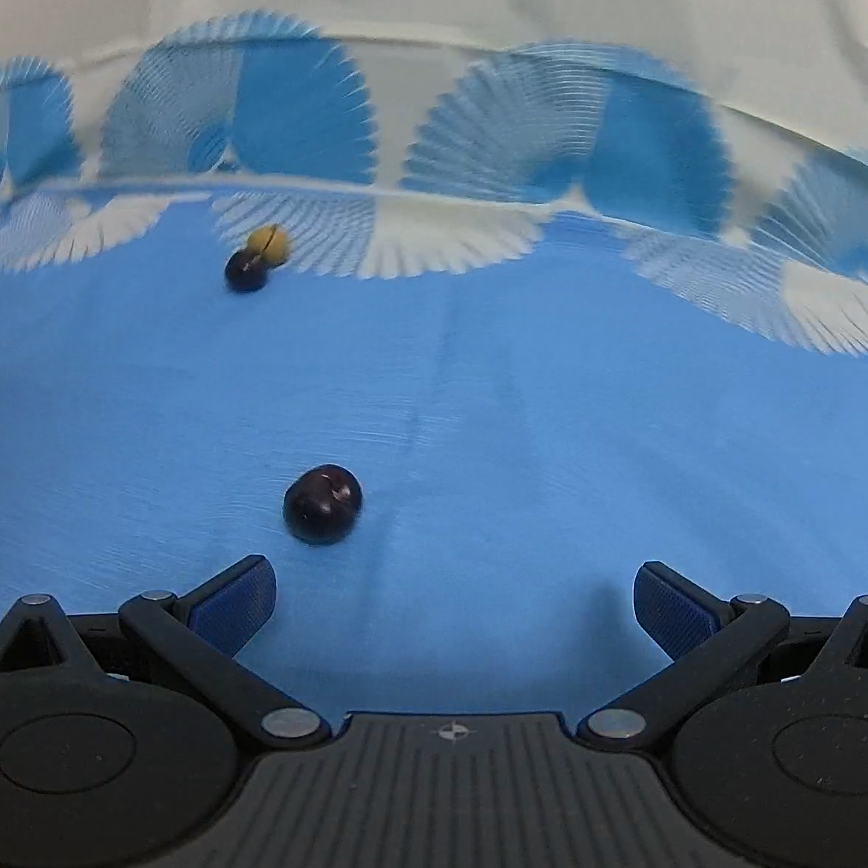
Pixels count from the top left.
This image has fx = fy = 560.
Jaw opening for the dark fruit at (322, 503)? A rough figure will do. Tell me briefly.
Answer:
Approximately 3 centimeters.
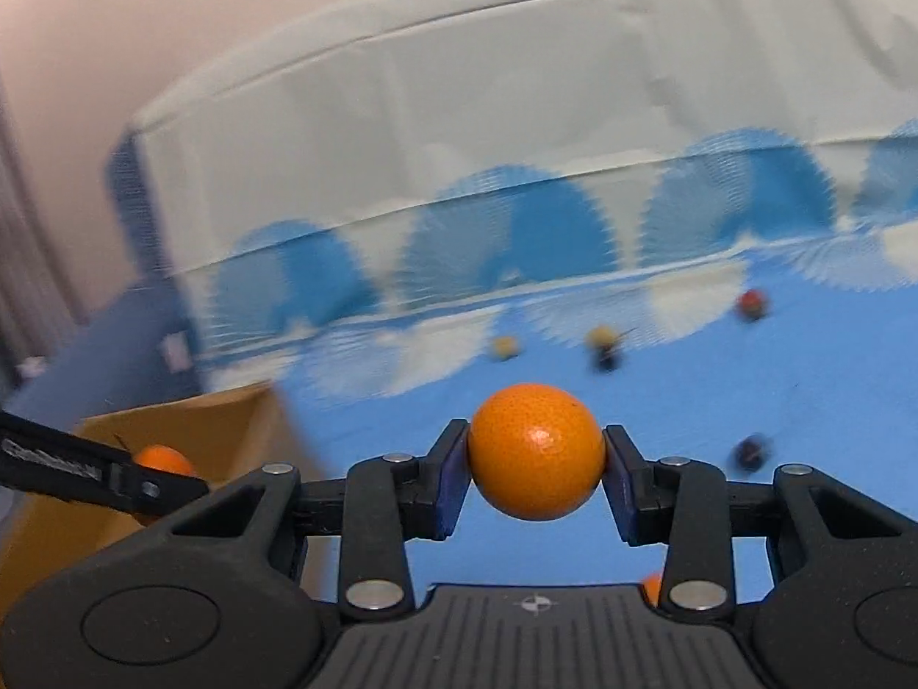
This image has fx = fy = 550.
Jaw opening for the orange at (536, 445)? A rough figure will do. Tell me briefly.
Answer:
Approximately 3 centimeters.
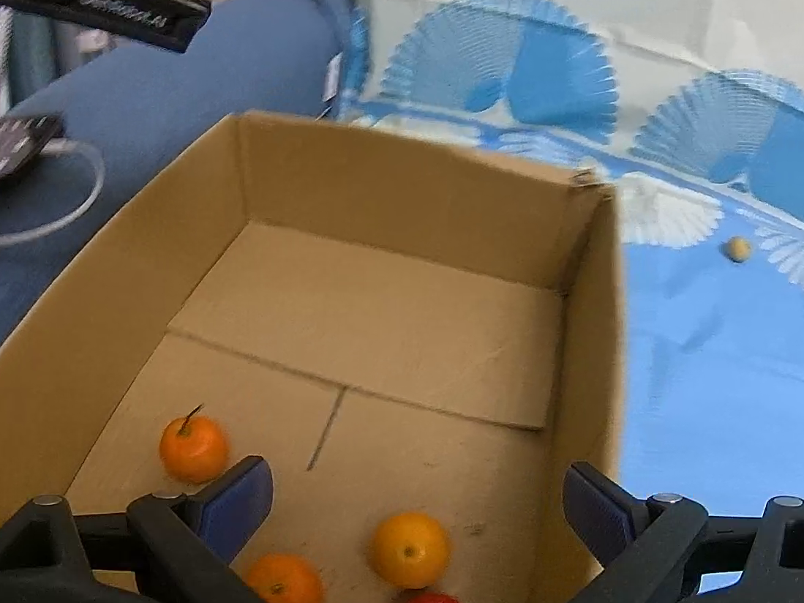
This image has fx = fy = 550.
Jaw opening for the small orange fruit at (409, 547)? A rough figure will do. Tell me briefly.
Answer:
Approximately 4 centimeters.
